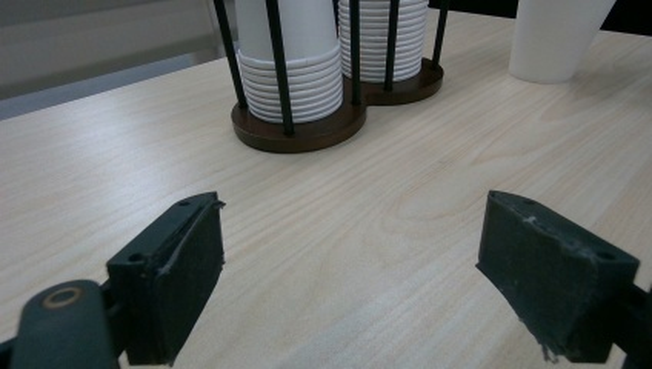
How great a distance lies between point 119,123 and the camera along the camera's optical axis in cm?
27.5

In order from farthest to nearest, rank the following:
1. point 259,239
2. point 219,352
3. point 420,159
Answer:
point 420,159 → point 259,239 → point 219,352

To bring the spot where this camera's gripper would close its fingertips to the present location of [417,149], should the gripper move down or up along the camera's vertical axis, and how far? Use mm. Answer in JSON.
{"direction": "up", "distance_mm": 30}

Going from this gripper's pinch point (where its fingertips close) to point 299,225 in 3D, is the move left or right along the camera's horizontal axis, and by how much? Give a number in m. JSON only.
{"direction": "left", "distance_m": 0.024}

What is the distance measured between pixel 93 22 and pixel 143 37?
0.500ft

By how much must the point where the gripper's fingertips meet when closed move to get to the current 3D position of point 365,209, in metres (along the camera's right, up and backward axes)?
(0.011, -0.007, -0.066)

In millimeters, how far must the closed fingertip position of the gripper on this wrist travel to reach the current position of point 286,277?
56

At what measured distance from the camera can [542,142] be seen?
22.2cm

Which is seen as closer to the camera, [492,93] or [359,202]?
[359,202]

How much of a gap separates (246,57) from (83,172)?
0.133 m

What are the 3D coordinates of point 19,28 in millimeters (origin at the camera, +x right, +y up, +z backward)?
(-945, 483, -1026)

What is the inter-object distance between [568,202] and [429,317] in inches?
4.25

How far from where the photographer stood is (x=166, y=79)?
357 millimetres

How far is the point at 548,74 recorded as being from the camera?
291mm

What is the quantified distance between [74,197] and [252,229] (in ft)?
0.388

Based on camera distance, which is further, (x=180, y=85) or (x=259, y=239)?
(x=180, y=85)

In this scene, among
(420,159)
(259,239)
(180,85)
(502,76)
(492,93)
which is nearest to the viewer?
(259,239)

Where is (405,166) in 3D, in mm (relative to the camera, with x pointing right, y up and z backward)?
(50, 11, -207)

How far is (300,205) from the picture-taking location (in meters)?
0.184

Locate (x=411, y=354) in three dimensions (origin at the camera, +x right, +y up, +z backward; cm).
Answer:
(3.1, -6.0, -11.7)

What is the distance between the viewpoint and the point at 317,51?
214 mm

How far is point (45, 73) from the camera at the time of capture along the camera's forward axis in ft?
3.642

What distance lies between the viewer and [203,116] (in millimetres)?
281

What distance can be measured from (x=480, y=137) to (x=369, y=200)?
0.103m

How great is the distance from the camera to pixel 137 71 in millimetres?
1243

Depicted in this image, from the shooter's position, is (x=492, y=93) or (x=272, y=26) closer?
(x=272, y=26)

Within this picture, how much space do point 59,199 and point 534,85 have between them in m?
0.375
